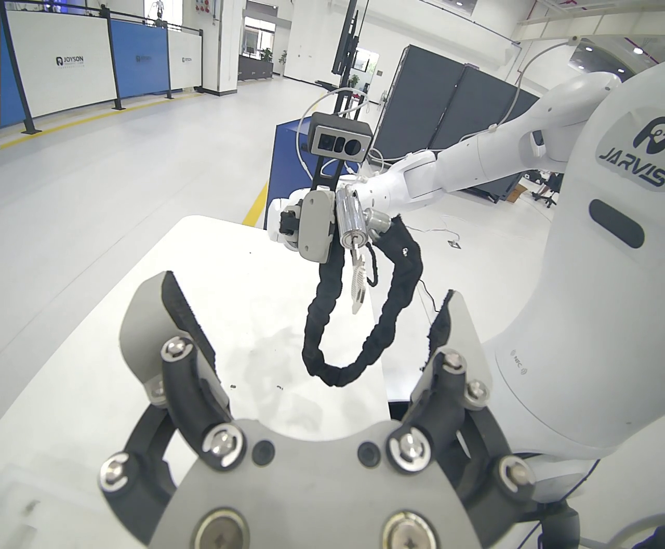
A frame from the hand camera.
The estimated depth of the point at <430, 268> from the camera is 2053 mm.
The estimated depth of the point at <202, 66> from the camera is 4652 mm.
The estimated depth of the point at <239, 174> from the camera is 2543 mm.
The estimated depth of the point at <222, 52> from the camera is 4466 mm.
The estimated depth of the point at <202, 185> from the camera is 2222 mm.
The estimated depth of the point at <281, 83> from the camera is 6143 mm.
